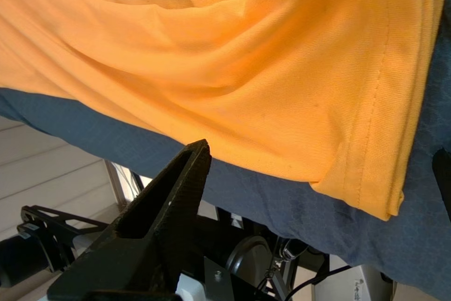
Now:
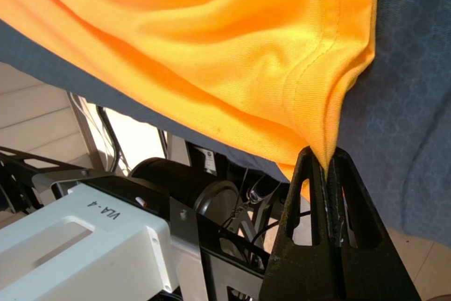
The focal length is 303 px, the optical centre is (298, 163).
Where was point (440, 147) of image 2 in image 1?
out of view
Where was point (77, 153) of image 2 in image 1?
[107, 203]
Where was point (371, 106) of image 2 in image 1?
[426, 199]
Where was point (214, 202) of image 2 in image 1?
[246, 259]
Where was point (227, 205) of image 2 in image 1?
[258, 261]
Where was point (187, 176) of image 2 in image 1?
[218, 233]
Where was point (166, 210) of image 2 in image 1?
[201, 271]
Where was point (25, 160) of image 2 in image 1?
[66, 221]
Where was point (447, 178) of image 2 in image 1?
out of view
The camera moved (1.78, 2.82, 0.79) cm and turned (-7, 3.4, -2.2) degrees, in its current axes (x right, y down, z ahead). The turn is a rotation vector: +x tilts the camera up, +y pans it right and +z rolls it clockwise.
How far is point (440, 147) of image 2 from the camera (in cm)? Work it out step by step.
Match in image 1: out of view, so can't triangulate
Depth by eye ~ 14.1 cm
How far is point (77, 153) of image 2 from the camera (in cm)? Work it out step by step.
Match in image 1: (107, 203)
Lens distortion: small
Without the rotation = (107, 203) rotated by (7, -3.4, 2.2) degrees = (82, 159)
Shift in y = 159 - 153 = 6 px, too small to triangulate
Depth by eye ~ 137.4 cm
